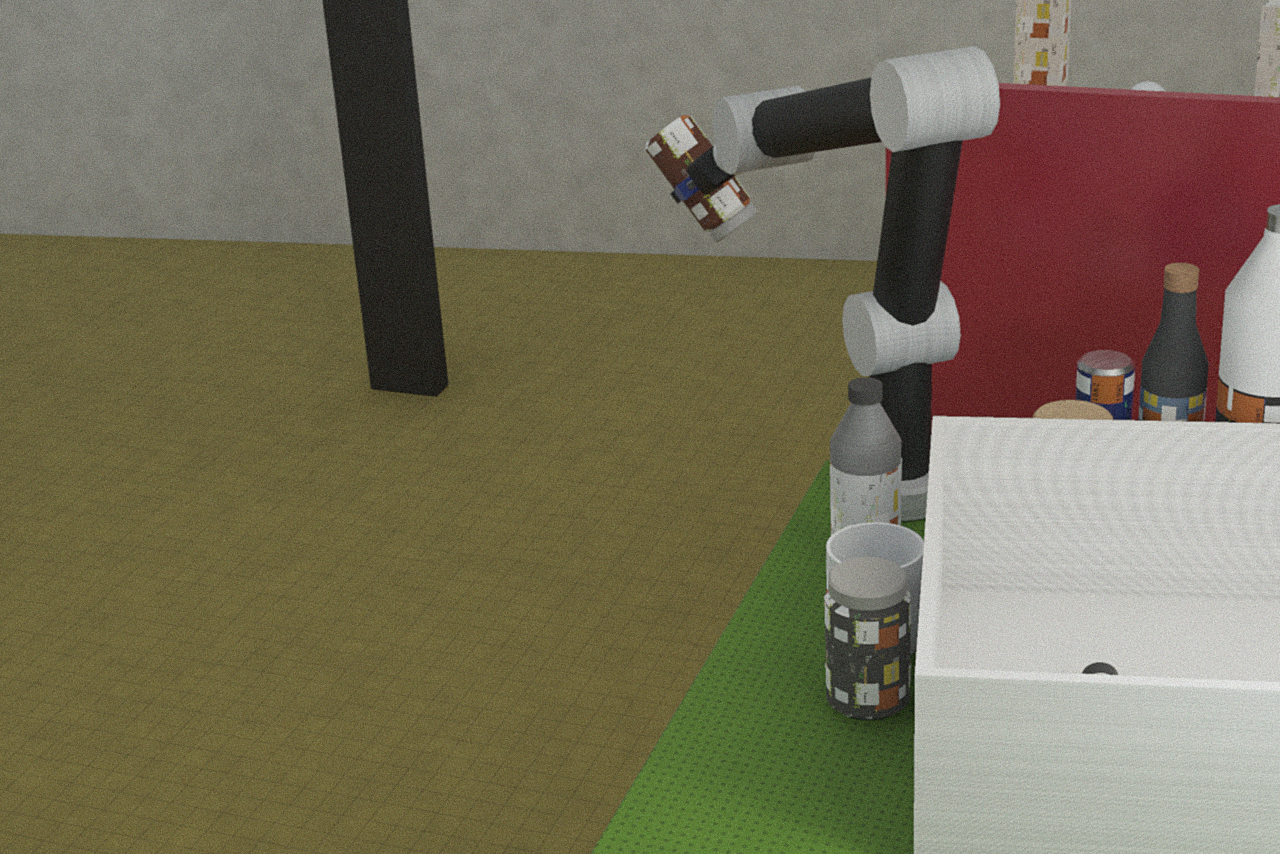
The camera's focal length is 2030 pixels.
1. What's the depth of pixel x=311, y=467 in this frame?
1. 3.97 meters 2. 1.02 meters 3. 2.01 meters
1
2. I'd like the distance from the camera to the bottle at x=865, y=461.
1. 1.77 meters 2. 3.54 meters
1
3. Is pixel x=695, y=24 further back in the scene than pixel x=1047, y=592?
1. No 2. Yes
2
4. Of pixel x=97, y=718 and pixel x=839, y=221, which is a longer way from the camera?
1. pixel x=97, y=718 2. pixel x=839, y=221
2
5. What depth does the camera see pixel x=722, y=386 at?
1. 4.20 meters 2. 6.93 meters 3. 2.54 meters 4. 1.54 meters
1
